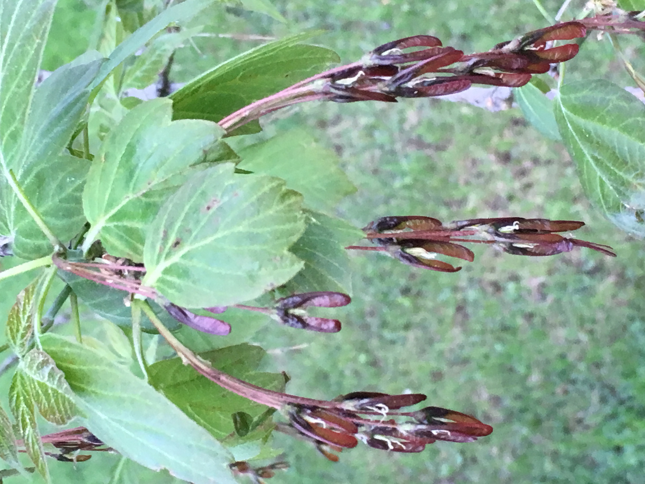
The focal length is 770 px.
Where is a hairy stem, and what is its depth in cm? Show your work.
Location: (41, 302)
Edges: (36, 345), (49, 266)
Span in pixels = sqrt((49 - 36)^2 + (345 - 266)^2) = 80 px
Real span: about 2.4 cm
Depth = focal length * real span / span in pixels = 770 * 2.4 / 80 = 23.1 cm
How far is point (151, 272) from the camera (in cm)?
20.8
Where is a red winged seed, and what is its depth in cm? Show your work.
Location: (379, 400)
Edges: (340, 401), (427, 397)
Span in pixels = sqrt((427 - 340)^2 + (401 - 397)^2) = 87 px
Real span: about 2.3 cm
Depth = focal length * real span / span in pixels = 770 * 2.3 / 87 = 20.4 cm
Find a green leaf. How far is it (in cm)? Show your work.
Location: (250, 79)
Edges: (174, 111), (331, 51)
Span in pixels = sqrt((331 - 174)^2 + (111 - 51)^2) = 168 px
Real span: about 5.3 cm
Depth = focal length * real span / span in pixels = 770 * 5.3 / 168 = 24.3 cm
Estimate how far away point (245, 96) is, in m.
0.249
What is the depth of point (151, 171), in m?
0.214
